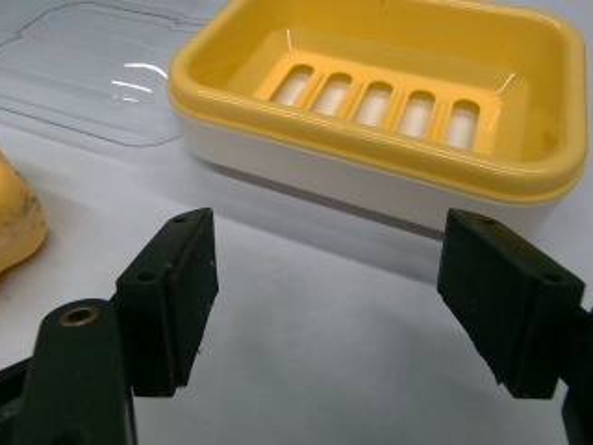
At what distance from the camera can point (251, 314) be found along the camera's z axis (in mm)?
119

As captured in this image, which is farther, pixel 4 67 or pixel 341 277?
pixel 4 67

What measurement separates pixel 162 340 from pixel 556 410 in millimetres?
99

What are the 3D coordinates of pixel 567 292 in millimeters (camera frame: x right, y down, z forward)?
(43, 11, 64)

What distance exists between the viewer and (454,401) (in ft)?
0.342

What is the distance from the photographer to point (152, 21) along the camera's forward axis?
0.730 feet

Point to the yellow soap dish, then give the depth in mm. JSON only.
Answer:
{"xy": [384, 102], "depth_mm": 166}

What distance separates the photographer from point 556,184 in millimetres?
103

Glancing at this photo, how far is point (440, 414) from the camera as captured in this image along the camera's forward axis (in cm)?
10.2

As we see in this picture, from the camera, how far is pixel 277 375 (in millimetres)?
109

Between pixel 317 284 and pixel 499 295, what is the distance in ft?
0.197

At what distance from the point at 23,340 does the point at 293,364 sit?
79mm

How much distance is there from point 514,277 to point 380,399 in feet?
0.174

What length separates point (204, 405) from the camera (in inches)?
4.12

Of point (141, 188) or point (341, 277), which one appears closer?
point (341, 277)

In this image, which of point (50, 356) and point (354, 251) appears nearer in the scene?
point (50, 356)

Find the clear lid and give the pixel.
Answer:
[60,63]

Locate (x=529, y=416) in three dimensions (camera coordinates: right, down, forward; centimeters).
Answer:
(5.9, 4.9, 10.2)

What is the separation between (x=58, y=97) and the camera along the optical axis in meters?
0.184
